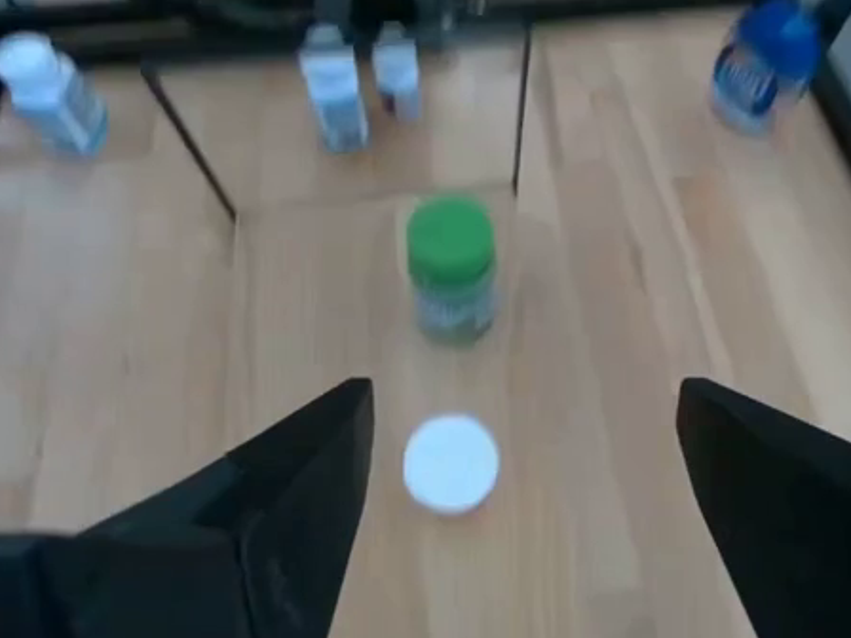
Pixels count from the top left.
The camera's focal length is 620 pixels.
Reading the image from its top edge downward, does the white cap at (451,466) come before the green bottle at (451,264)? no
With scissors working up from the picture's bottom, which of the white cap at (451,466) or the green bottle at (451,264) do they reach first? the white cap
